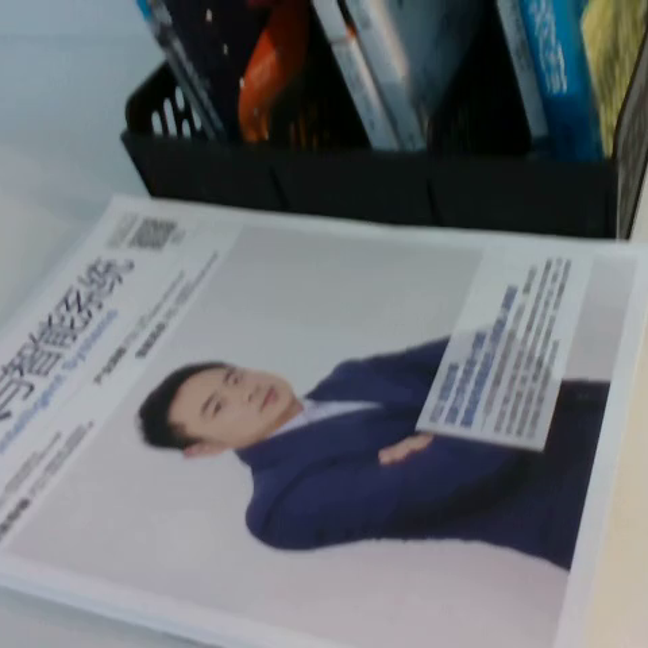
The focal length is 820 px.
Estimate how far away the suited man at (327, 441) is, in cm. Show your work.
Real span ≈ 18.4 cm
Edges: (142, 429), (593, 459)
Span in pixels = √((593 - 142)² + (459 - 429)²) = 452 px
Depth = focal length × real span / span in pixels = 820 × 18.4 / 452 = 33.4 cm
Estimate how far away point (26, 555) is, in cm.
30.5
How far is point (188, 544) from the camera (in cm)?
29.8
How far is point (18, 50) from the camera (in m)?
0.697
